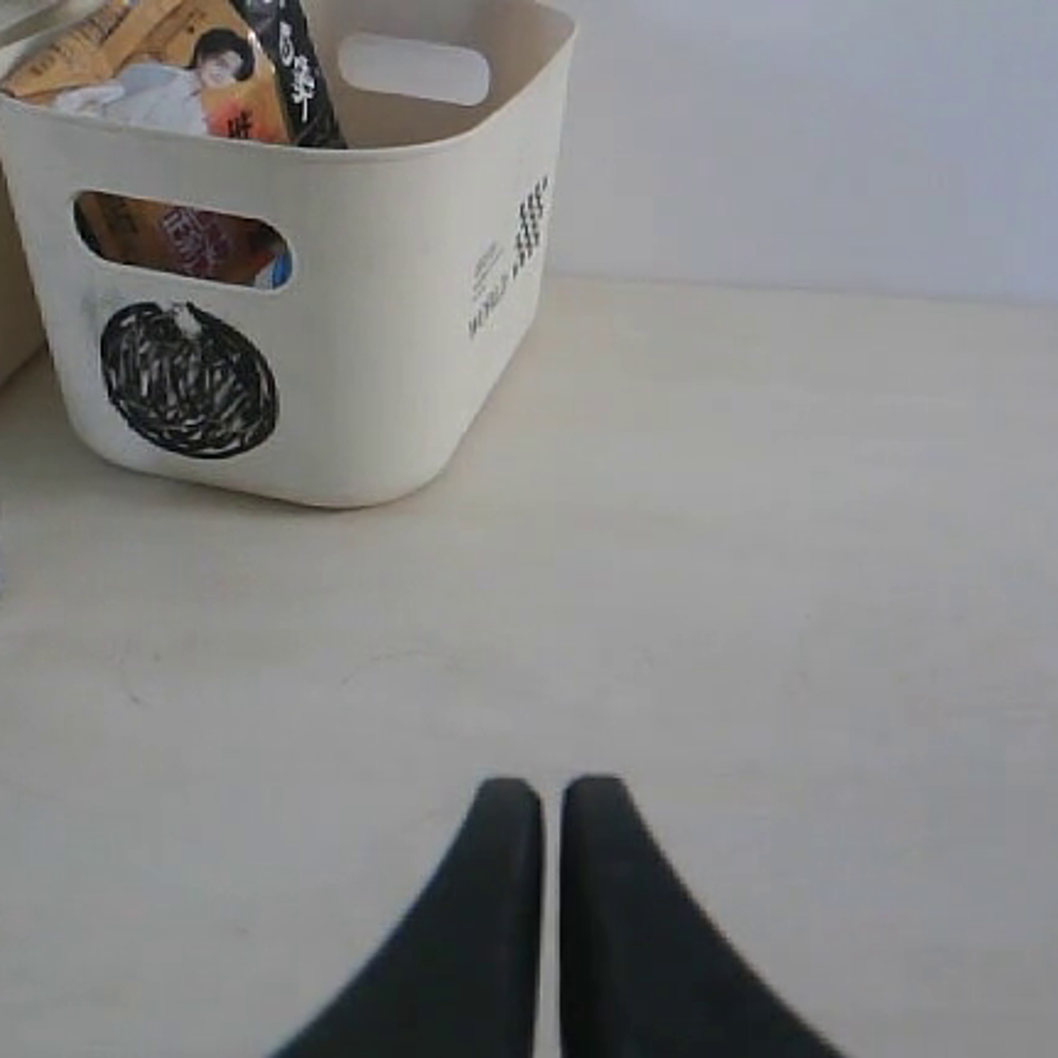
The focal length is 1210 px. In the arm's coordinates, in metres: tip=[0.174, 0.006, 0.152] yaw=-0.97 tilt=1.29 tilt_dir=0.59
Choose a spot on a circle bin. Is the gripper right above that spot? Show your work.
Circle bin: pixel (413, 231)
Where the gripper would land: below the picture
Error right in the picture ≈ -0.046 m
Error up in the picture ≈ 0.302 m
Picture right, in the arm's axes = (cos(yaw), sin(yaw)) = (cos(-0.97), sin(-0.97)) = (0.565, -0.825)
Picture up, in the arm's axes = (-sin(yaw), cos(yaw)) = (0.825, 0.565)
Move = error right × picture right + error up × picture up = -0.046 × (0.565, -0.825) + 0.302 × (0.825, 0.565) = (0.223, 0.209) m
Target = tip + move = (0.174, 0.006) + (0.223, 0.209) = (0.397, 0.215) m
Length of the move = √(0.223² + 0.209²) = 0.306 m
Lined up (within 0.02 m)? 0.306 ≥ 0.02, so no
